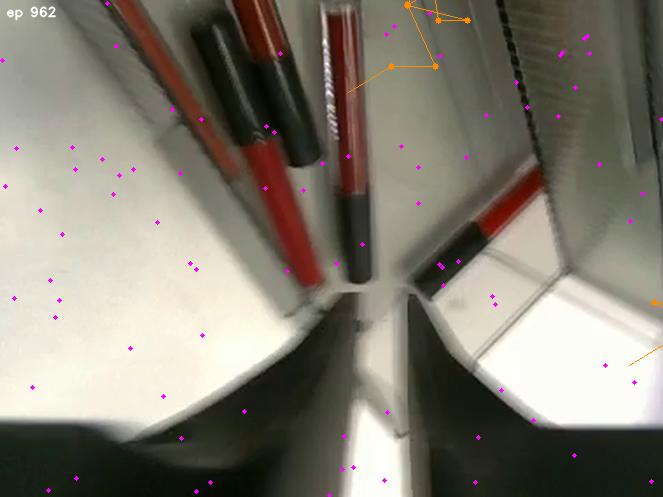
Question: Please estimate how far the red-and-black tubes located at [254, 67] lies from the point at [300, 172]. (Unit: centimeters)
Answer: 4.8 centimeters.

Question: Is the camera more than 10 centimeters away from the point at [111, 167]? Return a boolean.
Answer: True

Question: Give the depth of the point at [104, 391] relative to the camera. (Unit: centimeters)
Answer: 24.1 centimeters.

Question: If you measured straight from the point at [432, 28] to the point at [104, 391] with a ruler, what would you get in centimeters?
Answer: 17.5 centimeters.

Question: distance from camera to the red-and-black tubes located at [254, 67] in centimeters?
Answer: 21.2 centimeters.

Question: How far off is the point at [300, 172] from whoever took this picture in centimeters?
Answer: 24.9 centimeters.

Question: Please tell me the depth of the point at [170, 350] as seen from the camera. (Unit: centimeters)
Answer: 24.9 centimeters.

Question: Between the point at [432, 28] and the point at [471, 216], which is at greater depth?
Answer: The point at [471, 216].

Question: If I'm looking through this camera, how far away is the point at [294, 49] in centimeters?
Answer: 23.0 centimeters.

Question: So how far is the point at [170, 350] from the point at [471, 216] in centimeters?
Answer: 14.3 centimeters.

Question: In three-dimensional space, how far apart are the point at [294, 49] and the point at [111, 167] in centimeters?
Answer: 7.0 centimeters.

